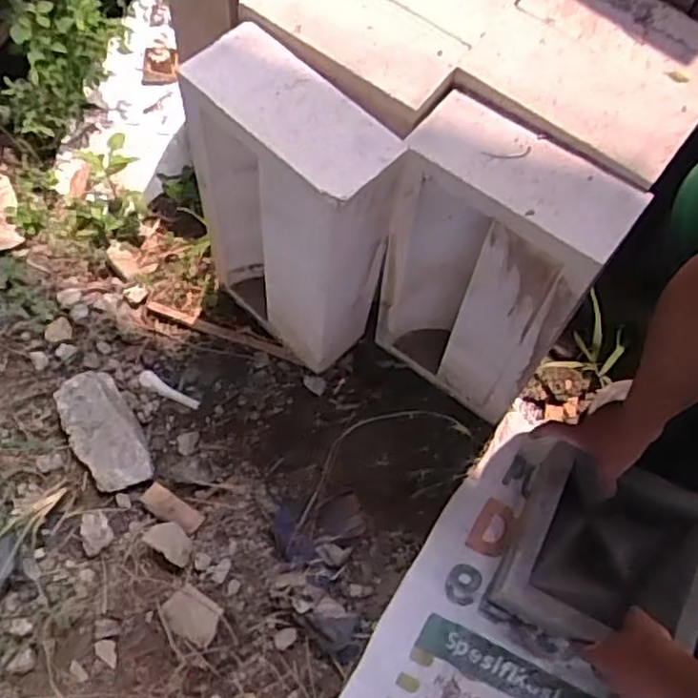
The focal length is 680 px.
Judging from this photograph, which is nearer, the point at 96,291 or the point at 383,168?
the point at 383,168

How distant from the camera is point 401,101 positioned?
59.9 cm

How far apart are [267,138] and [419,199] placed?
16.2cm

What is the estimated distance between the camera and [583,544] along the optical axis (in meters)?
0.786

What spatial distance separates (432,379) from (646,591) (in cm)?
35.7

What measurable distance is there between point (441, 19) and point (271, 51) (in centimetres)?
16.1

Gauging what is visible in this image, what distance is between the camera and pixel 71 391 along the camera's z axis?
0.854 meters

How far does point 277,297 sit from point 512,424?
1.123 feet

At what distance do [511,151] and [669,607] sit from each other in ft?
1.784

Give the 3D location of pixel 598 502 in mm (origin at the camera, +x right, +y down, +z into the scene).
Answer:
(284, 174, 771)

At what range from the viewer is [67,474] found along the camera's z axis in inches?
33.52

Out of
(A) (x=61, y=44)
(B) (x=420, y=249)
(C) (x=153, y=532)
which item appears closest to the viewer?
(B) (x=420, y=249)

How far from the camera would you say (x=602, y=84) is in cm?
60.2

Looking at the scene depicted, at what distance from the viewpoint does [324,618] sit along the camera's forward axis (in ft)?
2.606

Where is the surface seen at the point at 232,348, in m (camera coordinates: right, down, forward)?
(-0.160, -0.001, 0.927)

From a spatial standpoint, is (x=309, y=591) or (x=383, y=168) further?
(x=309, y=591)

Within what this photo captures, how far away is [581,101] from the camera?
59.6 centimetres

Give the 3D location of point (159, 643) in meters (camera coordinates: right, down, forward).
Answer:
(-0.225, 0.349, 0.804)

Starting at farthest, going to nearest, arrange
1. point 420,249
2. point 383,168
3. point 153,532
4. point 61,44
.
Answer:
point 61,44 → point 153,532 → point 420,249 → point 383,168

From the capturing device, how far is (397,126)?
600 mm

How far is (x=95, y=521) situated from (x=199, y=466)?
13.8 centimetres

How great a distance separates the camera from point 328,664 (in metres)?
0.800

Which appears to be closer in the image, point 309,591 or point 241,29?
point 241,29
